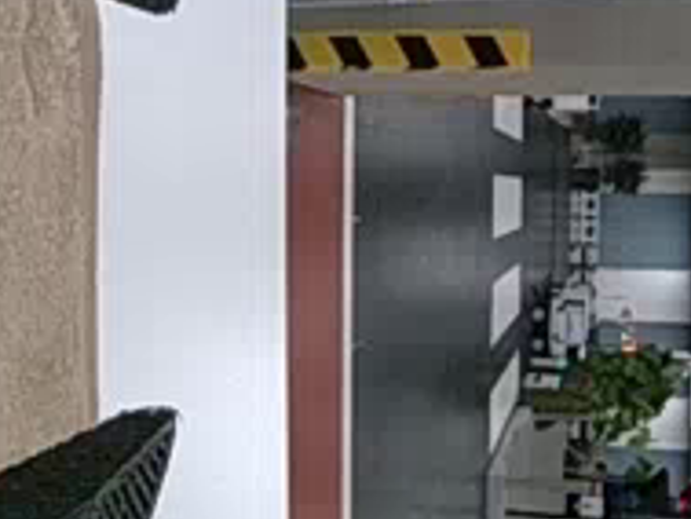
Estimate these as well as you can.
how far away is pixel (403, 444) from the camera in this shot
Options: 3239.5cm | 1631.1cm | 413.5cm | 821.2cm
413.5cm

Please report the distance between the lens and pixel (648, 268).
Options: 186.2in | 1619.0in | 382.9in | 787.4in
382.9in

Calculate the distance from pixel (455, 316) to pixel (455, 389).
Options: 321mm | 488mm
488mm

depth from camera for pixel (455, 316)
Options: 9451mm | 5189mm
5189mm

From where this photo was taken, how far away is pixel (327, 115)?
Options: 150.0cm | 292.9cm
292.9cm

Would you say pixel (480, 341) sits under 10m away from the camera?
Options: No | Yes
Yes

